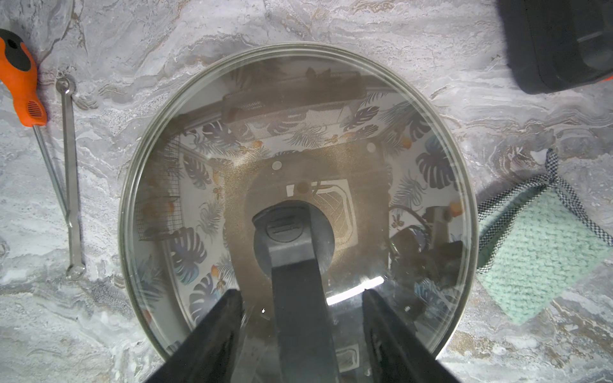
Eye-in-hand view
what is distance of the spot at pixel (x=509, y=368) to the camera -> Somewhere near 10.6 inches.
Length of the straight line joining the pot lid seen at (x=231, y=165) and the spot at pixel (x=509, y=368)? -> It comes to 16.7 inches.
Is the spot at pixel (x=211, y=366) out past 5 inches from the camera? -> no
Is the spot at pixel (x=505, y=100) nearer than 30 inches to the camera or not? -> yes
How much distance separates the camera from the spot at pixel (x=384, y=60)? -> Close to 10.5 inches.
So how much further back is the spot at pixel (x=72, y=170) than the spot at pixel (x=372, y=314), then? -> Depth difference is 7.8 inches.
